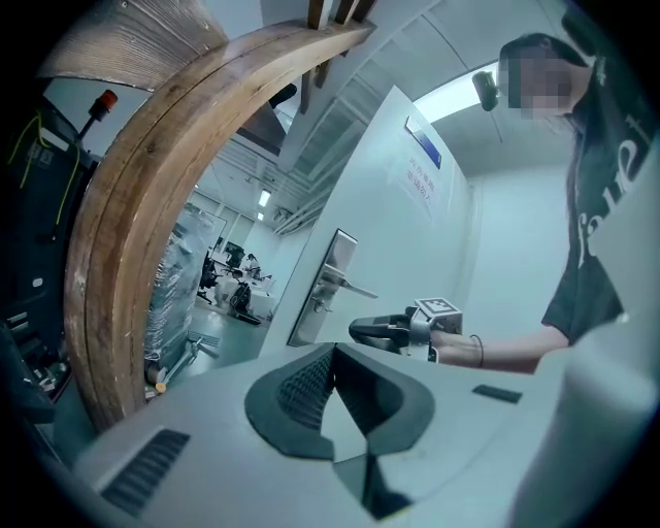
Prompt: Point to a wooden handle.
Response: I'd need a view that shows the wooden handle, and this one doesn't.

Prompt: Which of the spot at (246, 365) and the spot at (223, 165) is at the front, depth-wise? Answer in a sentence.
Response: In the comparison between the spot at (246, 365) and the spot at (223, 165), the closer to the camera is the spot at (246, 365).

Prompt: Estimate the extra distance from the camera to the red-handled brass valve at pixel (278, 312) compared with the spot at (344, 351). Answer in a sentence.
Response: I don't see the red-handled brass valve anywhere in the frame.

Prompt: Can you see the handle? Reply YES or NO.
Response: YES

